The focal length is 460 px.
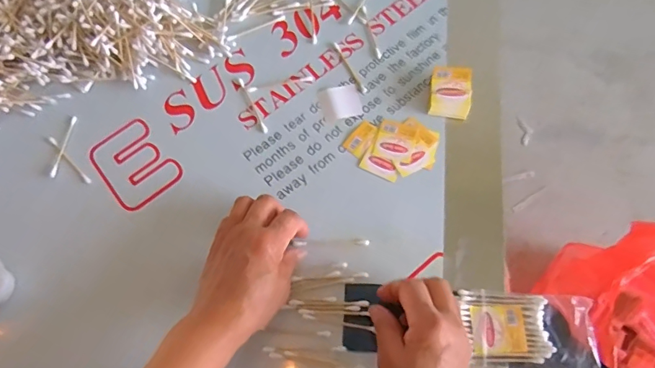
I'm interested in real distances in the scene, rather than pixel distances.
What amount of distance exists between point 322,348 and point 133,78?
0.35m

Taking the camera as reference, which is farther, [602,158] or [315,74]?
[602,158]

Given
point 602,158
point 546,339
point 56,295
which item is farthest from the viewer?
point 602,158

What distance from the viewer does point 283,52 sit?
51.9 cm

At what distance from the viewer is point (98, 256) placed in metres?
0.45

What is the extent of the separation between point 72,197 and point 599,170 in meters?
0.91

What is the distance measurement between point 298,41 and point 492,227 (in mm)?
293

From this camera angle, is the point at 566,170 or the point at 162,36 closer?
the point at 162,36

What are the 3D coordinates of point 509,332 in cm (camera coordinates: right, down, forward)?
(15.7, 12.8, 39.5)

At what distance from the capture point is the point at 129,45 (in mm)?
493

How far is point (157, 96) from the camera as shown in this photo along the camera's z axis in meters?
0.51

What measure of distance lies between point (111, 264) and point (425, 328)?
30.7cm

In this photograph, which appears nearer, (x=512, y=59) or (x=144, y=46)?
(x=144, y=46)

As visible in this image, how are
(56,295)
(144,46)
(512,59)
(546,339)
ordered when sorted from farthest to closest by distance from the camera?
(512,59), (144,46), (56,295), (546,339)

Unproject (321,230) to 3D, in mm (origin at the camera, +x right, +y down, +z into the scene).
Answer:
(-6, 46, 448)

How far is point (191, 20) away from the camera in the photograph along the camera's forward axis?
20.08 inches

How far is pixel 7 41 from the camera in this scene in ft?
1.61

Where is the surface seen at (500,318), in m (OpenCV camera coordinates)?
(0.151, 0.118, 0.401)

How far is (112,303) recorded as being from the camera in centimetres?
43.9

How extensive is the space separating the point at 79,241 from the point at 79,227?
0.01m

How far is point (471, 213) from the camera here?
448 millimetres

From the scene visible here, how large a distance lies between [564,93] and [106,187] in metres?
0.89

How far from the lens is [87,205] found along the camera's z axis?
0.47 metres
